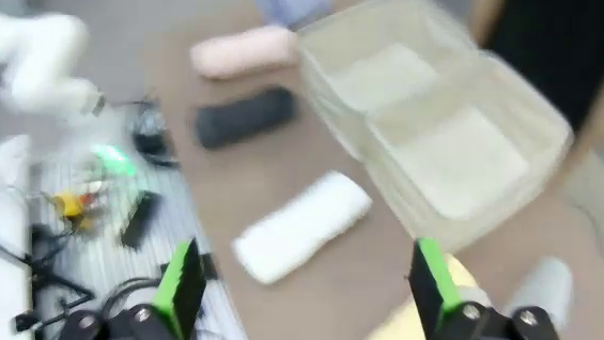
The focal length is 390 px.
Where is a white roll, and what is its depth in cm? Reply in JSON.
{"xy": [278, 244], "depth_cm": 56.9}
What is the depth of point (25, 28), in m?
0.634
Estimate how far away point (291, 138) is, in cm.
76.1
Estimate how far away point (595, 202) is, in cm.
143.1
